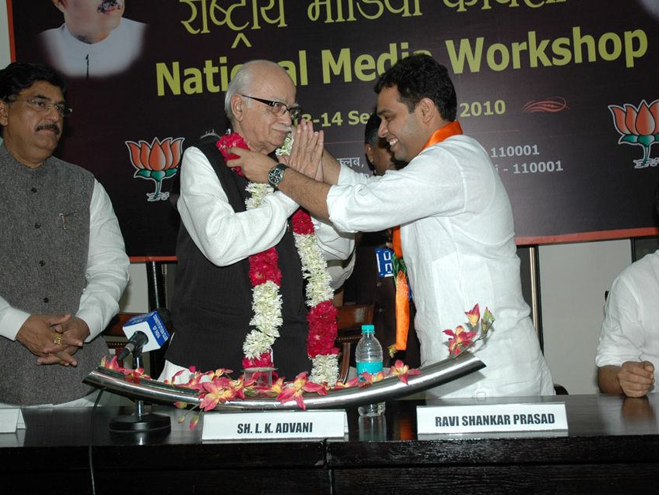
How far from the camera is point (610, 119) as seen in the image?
13.0 feet

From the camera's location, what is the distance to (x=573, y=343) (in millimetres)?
4381

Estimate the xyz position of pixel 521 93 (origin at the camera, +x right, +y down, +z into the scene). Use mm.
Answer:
(1032, -822, 4039)

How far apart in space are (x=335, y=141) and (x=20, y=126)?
1774 millimetres

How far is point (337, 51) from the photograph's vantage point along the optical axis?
4.15 metres

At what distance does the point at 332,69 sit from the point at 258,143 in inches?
67.4

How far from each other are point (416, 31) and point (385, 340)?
1680mm

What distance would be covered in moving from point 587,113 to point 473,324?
2514mm

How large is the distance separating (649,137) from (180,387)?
2.98 meters

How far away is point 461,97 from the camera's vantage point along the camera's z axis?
410 cm

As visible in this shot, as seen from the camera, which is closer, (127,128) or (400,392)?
(400,392)

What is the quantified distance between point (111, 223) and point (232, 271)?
92cm

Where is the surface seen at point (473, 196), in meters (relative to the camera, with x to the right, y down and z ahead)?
(0.45, -0.16, 2.35)

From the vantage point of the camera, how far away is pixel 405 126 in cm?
256

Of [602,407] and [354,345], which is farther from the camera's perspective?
[354,345]

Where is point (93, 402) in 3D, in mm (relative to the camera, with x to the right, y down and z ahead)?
(-923, 605, 2948)

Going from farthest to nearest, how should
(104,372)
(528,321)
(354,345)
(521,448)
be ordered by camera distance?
(354,345)
(528,321)
(104,372)
(521,448)

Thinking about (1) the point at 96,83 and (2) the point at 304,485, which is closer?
(2) the point at 304,485

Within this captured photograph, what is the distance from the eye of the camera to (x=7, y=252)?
281 centimetres

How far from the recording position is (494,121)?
4.08 m

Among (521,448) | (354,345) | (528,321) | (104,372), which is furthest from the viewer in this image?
(354,345)

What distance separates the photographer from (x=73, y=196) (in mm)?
2989

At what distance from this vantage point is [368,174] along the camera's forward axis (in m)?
4.15
